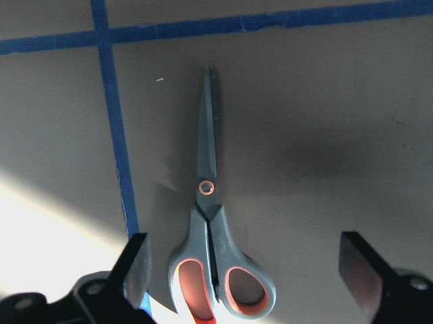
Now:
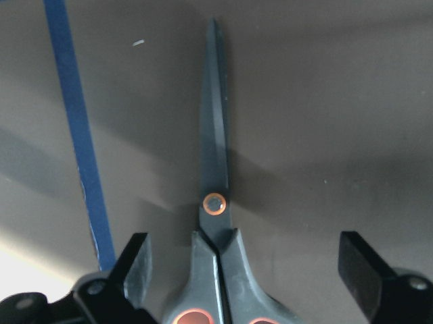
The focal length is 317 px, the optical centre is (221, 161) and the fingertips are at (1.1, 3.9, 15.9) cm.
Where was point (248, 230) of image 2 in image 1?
[229, 205]
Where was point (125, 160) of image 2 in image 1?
[147, 155]
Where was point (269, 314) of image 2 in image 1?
[242, 264]
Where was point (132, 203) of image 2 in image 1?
[151, 185]
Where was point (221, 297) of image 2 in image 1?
[209, 250]
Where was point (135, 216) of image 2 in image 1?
[152, 194]
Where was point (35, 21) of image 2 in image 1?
[92, 62]
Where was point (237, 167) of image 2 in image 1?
[223, 162]
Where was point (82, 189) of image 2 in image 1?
[117, 174]
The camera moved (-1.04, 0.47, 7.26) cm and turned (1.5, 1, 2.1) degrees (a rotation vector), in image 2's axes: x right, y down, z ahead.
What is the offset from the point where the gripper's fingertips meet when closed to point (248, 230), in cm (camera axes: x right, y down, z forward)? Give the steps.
Same point in image 1: (229, 205)
Lens distortion: small
With the camera's turn undone = (229, 205) rotated by (-1.5, -1, -2.1) degrees = (225, 213)
Disparity in x = 225 − 248 = -23 px
Pixels from centre = 225 − 221 = 4 px
Depth = (focal length × move right − pixels from centre × move ahead) ÷ disparity = (317 × (-1.04) − 4 × 7.26) ÷ (-23) = (-329.68 − 29.04) ÷ (-23) = -358.72 ÷ (-23) = 15.6 cm
Right of the camera = (x − centre x) × depth ÷ focal length = (248 − 221) × 15.6 ÷ 317 = 1.3 cm
Down from the camera = (y − centre y) × depth ÷ focal length = (230 − 161) × 15.6 ÷ 317 = 3.4 cm
Offset = (right, down, depth) − fingertips = (1.3, 3.4, 15.6) − (1.1, 3.9, 15.9) = (0.2, -0.5, -0.3) cm
Between the fingers? yes
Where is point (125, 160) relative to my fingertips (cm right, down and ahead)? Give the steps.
Same point in image 1: (147, 155)
Lens distortion: small
With the camera's turn undone = (147, 155) rotated by (-1.5, -1, -2.1) degrees = (141, 166)
Disparity in x = 141 − 125 = 16 px
Pixels from centre = 141 − 221 = -80 px
Depth = (focal length × move right − pixels from centre × move ahead) ÷ disparity = (317 × (-1.04) − (-80) × 7.26) ÷ 16 = (-329.68 − (-580.8)) ÷ 16 = 251.12 ÷ 16 = 15.7 cm
Right of the camera = (x − centre x) × depth ÷ focal length = (125 − 221) × 15.7 ÷ 317 = -4.8 cm
Down from the camera = (y − centre y) × depth ÷ focal length = (160 − 161) × 15.7 ÷ 317 = 0.0 cm
Offset = (right, down, depth) − fingertips = (-4.8, 0.0, 15.7) − (1.1, 3.9, 15.9) = (-5.9, -3.9, -0.2) cm
Between the fingers? no
